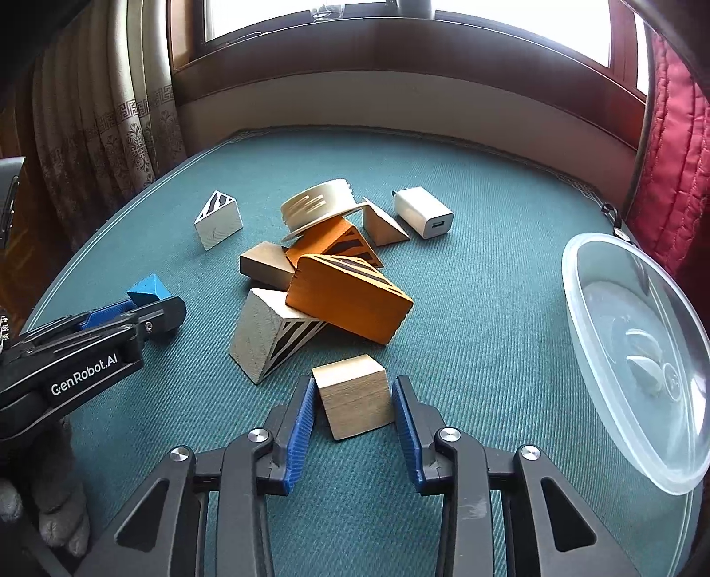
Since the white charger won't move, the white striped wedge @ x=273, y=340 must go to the right in the image to meet it.
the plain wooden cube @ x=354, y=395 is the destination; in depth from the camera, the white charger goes closer
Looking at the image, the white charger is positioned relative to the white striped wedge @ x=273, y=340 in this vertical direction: up.
